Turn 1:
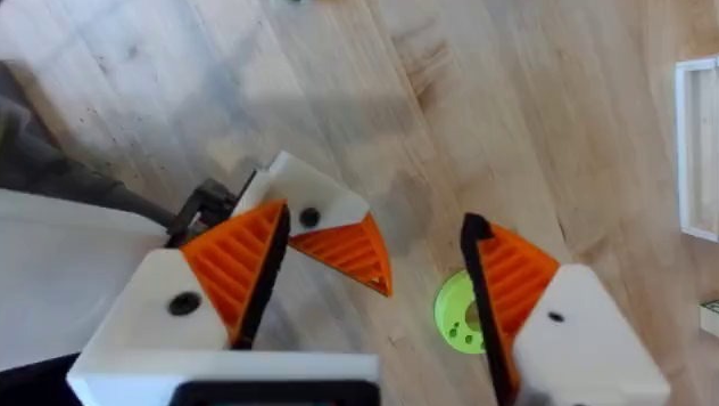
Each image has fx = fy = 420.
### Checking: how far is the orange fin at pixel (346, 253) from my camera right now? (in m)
0.227 meters

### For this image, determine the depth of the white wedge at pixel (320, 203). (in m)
0.208 meters

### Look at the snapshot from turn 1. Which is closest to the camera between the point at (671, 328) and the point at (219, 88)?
the point at (219, 88)

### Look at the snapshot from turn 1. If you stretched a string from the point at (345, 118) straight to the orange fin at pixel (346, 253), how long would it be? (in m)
0.177 meters

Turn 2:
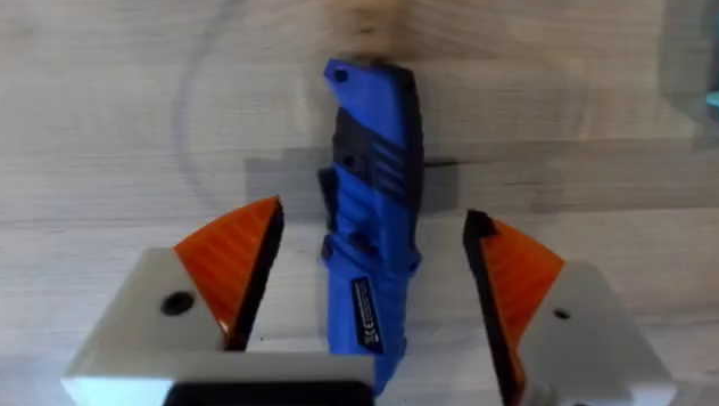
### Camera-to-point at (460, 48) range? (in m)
0.220 meters

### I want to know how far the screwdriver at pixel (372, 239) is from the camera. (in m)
0.216 meters

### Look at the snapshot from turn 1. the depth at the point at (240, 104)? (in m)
0.355 meters

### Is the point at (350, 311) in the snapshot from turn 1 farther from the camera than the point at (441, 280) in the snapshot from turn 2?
yep

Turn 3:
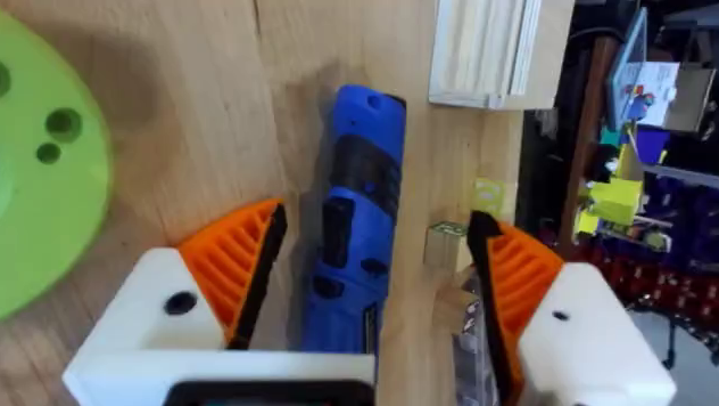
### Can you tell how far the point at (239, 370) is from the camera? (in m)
0.115 meters

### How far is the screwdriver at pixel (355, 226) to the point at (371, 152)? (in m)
0.037 meters

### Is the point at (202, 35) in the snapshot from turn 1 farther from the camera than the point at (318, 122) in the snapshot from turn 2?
yep

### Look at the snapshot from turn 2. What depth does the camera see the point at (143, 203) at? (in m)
0.246 meters

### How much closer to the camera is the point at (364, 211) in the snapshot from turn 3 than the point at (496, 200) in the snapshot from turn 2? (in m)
0.048 meters

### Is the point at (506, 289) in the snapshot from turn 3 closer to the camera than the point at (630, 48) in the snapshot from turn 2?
yep

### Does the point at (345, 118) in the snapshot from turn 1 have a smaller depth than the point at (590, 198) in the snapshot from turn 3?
yep

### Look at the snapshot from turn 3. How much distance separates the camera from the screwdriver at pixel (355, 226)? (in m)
0.204 meters

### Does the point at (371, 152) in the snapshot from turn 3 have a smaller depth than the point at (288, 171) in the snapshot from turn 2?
yep

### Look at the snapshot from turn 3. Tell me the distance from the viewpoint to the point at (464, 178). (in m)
0.360 meters

